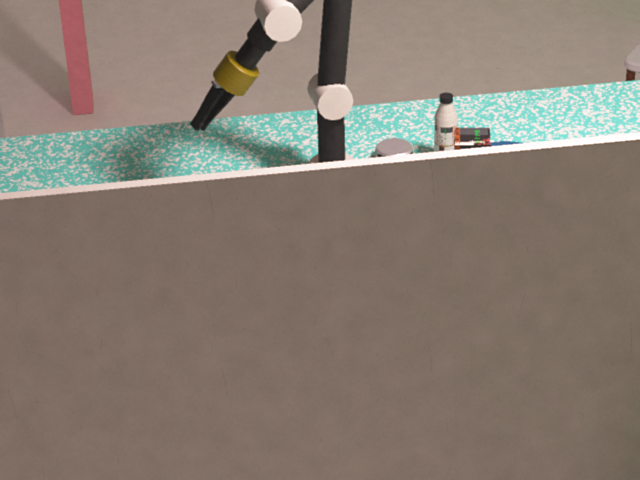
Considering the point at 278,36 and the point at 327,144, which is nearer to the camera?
the point at 278,36

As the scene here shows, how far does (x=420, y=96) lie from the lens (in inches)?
224.32

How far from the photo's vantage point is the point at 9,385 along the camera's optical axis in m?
2.625

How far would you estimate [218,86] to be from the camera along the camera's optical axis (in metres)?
3.172

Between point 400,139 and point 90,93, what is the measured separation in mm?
2385

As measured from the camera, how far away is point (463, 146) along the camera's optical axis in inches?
123.88

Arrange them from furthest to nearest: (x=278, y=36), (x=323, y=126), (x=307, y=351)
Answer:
1. (x=323, y=126)
2. (x=278, y=36)
3. (x=307, y=351)

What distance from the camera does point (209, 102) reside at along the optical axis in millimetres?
3207

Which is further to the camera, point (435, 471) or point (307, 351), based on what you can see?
point (435, 471)

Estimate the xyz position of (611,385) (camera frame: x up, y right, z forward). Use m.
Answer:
(-0.262, 0.525, 2.809)

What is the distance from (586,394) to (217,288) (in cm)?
71.9

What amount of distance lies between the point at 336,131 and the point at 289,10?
0.342 metres

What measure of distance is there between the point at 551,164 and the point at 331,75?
2.700 feet

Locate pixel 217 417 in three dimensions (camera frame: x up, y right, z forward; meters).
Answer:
(-0.310, -0.179, 2.723)

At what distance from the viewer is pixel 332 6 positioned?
3.177 m

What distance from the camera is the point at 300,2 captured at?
3110 millimetres

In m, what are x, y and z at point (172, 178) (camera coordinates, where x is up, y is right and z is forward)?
(0.098, -0.234, 2.477)

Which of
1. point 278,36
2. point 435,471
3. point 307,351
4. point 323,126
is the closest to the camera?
point 307,351

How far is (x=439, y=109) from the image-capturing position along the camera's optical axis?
337.6cm

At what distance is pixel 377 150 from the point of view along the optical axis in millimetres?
3434

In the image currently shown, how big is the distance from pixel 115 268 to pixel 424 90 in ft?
10.951

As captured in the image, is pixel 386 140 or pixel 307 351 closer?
pixel 307 351

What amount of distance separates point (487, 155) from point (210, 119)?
2.930 ft
